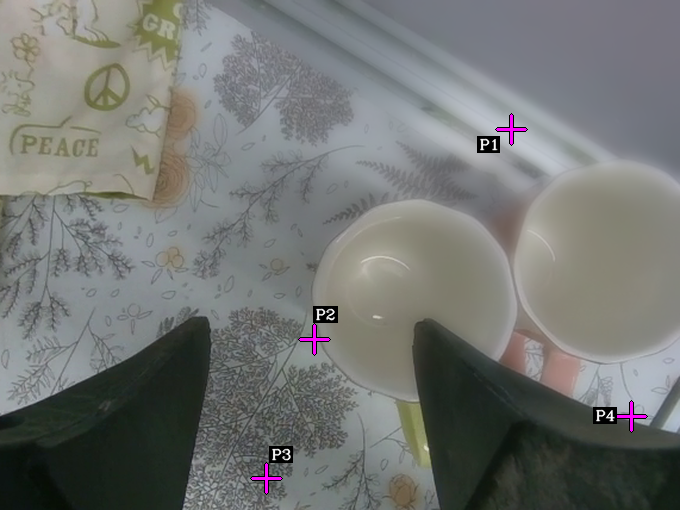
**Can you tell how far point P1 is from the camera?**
It's roughly 36.1 centimeters from the lens.

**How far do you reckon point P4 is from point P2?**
About 20.3 centimeters apart.

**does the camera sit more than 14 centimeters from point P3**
yep

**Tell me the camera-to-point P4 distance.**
32.6 centimeters.

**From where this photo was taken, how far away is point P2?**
It's roughly 32.0 centimeters from the lens.

